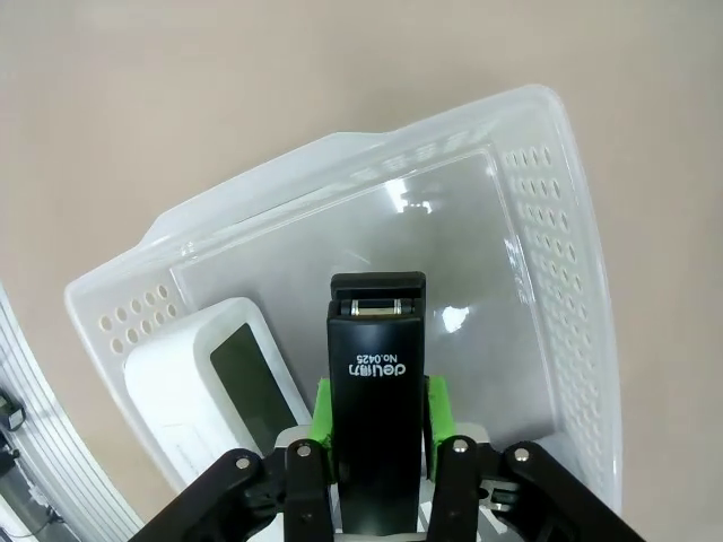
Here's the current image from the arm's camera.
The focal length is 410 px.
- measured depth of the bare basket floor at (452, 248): 20.3 centimeters
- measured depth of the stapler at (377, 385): 11.9 centimeters
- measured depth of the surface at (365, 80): 18.7 centimeters
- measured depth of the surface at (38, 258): 24.0 centimeters
